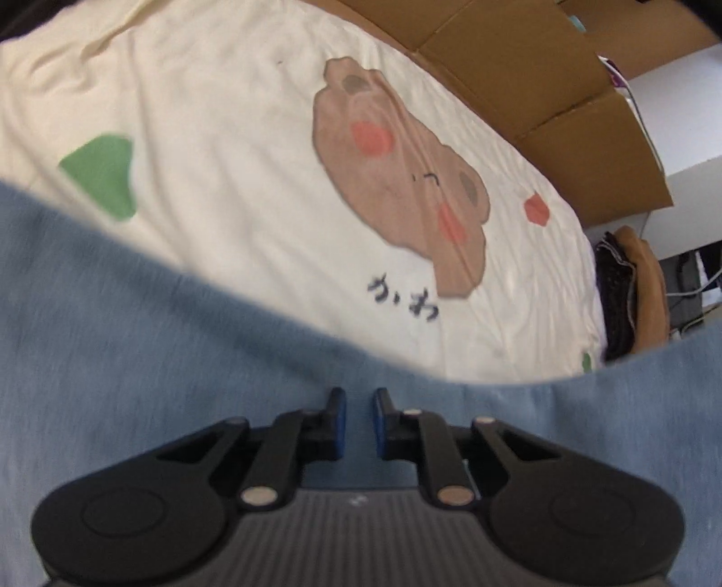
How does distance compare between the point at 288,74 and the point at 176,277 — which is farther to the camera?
the point at 288,74

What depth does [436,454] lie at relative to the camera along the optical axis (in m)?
0.07

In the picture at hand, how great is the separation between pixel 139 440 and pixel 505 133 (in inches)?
20.48

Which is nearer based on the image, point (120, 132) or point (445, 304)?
point (120, 132)

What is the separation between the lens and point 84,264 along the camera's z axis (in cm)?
8.4

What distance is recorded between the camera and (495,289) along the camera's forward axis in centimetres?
22.2

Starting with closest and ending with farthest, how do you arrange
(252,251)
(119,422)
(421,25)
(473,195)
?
(119,422) → (252,251) → (473,195) → (421,25)

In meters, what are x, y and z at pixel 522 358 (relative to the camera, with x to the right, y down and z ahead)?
(0.123, 0.040, 0.224)

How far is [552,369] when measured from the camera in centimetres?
25.4

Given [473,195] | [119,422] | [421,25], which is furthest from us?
[421,25]

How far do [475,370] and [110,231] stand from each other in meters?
0.20

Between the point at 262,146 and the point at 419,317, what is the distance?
4.59 inches

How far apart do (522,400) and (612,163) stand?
0.42m

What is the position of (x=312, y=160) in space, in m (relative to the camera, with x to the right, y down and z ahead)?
(-0.023, -0.073, 0.154)

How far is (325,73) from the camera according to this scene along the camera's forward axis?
17.9cm

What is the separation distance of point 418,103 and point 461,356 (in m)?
0.21

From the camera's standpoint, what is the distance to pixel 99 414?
8.0 centimetres

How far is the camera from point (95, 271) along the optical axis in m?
0.09

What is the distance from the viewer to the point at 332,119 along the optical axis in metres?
0.17

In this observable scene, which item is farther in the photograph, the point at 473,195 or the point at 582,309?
the point at 582,309

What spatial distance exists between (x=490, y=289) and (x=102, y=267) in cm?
22.3

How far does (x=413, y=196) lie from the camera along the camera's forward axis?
0.19 m

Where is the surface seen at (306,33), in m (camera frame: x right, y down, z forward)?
(-0.039, -0.204, 0.182)
